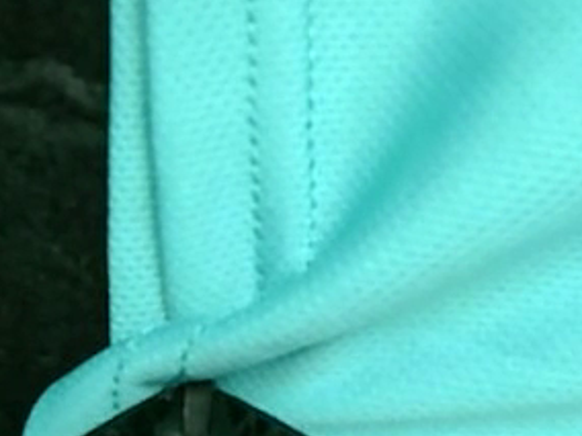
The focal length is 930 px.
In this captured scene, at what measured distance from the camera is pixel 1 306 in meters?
0.141

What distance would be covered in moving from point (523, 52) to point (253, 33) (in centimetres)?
3.6

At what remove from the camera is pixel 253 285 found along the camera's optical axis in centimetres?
12.9

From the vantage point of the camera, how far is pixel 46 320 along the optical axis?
14.2cm

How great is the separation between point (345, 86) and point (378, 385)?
1.69 inches

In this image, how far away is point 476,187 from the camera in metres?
0.124

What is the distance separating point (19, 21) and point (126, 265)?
3.8 centimetres

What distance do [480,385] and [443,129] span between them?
38mm

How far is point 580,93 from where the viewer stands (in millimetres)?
124

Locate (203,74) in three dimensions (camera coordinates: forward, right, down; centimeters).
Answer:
(12.6, -1.2, -1.9)

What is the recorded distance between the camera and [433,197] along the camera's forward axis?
0.124 meters

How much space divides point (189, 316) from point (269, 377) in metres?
0.015

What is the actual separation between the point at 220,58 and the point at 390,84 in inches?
0.95

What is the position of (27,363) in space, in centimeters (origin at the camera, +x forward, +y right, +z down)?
(14.3, -4.1, 2.2)

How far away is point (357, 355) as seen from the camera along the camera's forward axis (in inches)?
5.24

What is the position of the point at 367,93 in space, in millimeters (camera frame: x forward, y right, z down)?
(131, 11, -17)

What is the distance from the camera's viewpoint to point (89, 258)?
0.141m

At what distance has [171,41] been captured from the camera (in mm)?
125
